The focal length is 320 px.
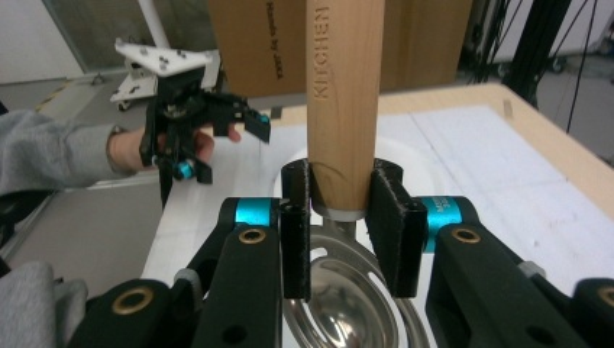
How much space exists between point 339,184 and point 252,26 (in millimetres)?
1864

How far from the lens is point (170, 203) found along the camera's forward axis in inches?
16.27

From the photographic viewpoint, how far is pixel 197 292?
6.6cm

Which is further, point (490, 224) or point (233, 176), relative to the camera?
point (233, 176)

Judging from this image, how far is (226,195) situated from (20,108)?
103.40 inches

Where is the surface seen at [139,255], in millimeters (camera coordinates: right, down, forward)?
(-622, 307, 1165)

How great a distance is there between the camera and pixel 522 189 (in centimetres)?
37.8

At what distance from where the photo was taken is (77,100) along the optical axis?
2.208m

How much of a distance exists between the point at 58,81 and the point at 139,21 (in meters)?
0.882

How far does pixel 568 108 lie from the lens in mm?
1675

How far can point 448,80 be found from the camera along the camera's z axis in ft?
6.412

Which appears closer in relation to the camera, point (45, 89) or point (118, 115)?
point (118, 115)

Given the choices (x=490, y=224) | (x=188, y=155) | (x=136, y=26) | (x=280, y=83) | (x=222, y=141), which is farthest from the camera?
(x=136, y=26)

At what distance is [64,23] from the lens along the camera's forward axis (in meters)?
2.269

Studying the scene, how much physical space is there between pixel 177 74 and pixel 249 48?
5.362 ft

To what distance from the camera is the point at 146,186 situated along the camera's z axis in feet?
4.826

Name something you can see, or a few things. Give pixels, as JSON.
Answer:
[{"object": "metal bowl", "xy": [341, 305]}]

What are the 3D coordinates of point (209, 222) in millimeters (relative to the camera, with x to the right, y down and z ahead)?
(-119, 60, 382)
